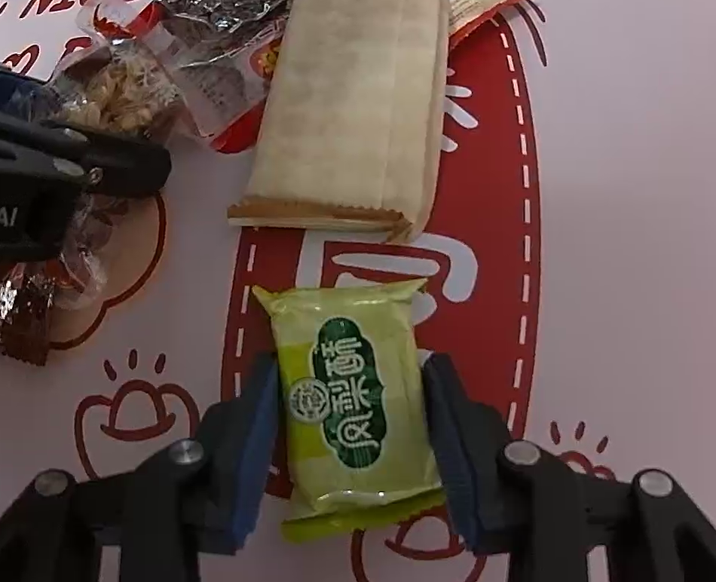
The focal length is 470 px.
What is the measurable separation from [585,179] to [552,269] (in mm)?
38

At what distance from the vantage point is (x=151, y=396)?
0.128 m

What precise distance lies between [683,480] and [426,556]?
0.300ft

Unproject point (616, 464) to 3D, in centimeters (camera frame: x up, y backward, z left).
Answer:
(-5.7, -12.3, -8.1)

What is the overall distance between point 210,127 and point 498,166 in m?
0.100

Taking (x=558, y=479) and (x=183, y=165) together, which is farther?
(x=183, y=165)

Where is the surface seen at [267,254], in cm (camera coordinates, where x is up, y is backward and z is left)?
(1.1, -14.0, 2.8)

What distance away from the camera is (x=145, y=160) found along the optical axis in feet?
0.418

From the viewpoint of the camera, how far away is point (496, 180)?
147 millimetres

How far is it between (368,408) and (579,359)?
7.0 centimetres

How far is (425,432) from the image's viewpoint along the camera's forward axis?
0.360 ft

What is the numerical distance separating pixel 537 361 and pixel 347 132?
0.295 ft

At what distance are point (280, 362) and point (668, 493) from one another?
92mm

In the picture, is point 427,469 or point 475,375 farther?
point 475,375

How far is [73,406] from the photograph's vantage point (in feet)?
0.414

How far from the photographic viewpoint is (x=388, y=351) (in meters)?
0.115

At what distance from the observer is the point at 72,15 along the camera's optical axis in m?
0.173

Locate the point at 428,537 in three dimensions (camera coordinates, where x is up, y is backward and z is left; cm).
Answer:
(-7.1, -11.8, -2.0)

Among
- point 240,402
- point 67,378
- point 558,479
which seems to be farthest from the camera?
point 67,378

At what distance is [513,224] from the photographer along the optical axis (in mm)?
143

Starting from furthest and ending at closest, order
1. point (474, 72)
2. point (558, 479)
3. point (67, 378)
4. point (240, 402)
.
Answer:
1. point (474, 72)
2. point (67, 378)
3. point (240, 402)
4. point (558, 479)

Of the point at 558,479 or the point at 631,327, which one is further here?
the point at 631,327

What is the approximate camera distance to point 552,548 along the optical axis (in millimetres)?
56
